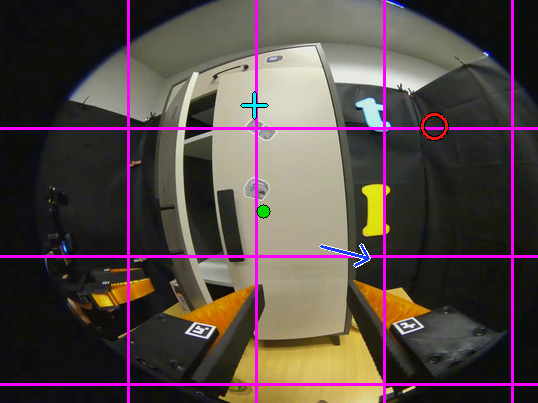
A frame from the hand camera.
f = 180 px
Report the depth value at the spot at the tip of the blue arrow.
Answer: The depth is 951 millimetres.
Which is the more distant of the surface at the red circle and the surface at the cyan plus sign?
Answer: the surface at the red circle
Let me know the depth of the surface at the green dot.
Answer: It's 341 millimetres away.
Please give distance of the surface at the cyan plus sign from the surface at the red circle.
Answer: Around 1126 millimetres.
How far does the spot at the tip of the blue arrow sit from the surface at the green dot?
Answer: Approximately 958 millimetres.
